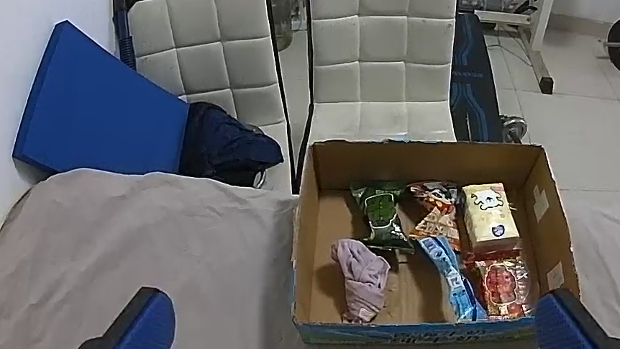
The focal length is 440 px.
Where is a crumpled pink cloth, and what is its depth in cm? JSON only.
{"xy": [362, 278], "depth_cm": 55.9}
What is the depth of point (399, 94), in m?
1.287
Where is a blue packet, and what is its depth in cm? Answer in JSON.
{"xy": [451, 278], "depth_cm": 55.4}
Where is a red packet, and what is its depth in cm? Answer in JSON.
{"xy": [503, 280], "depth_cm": 56.0}
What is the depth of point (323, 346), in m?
0.520
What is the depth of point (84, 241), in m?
0.583
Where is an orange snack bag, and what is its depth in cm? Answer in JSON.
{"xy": [434, 217], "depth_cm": 63.3}
